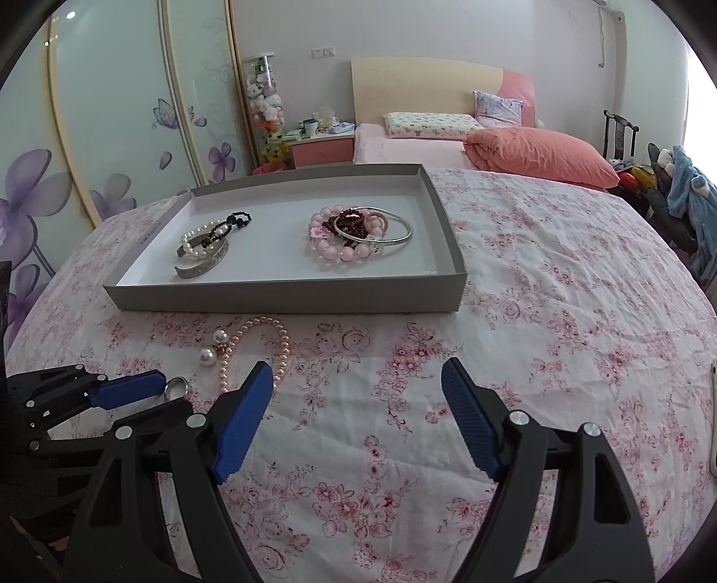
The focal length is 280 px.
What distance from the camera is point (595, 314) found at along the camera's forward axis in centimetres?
16.6

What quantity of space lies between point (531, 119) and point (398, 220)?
2.36 m

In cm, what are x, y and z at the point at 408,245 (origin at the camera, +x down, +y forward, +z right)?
(-4.0, 24.0, 4.4)

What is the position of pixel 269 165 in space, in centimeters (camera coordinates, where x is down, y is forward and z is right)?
(-96.3, 188.6, -67.8)

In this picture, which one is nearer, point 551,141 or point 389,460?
point 389,460

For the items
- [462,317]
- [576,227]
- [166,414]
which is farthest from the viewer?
[576,227]

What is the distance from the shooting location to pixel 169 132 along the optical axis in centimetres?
102.3

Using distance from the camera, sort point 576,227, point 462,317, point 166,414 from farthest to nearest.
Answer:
point 576,227, point 462,317, point 166,414

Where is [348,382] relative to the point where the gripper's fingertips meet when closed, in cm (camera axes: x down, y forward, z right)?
(1.6, 2.5, -0.7)

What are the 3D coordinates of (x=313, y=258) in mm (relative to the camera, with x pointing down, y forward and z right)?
(-28, 236, -39)

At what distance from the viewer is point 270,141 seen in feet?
5.91

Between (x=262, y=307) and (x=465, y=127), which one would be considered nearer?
(x=262, y=307)

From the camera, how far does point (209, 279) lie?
0.23m

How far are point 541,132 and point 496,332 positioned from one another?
4.271 ft

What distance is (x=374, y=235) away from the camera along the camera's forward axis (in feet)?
0.79

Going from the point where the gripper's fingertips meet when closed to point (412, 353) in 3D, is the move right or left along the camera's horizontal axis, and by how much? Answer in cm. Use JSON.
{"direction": "right", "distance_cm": 3.2}

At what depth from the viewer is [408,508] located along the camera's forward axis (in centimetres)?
10.0

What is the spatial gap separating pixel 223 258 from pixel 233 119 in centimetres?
202.0

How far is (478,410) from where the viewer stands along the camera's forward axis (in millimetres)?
77

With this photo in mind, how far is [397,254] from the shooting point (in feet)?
0.76

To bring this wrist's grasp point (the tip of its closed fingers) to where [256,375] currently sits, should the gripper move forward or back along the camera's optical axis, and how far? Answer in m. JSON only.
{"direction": "back", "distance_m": 0.028}

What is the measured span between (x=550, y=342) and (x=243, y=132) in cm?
236.1

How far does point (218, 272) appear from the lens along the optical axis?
0.24m

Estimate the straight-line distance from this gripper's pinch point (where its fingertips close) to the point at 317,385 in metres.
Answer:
0.04

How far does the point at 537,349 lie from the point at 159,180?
152.8cm

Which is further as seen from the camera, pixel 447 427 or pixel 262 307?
pixel 262 307

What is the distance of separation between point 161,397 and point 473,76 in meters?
2.40
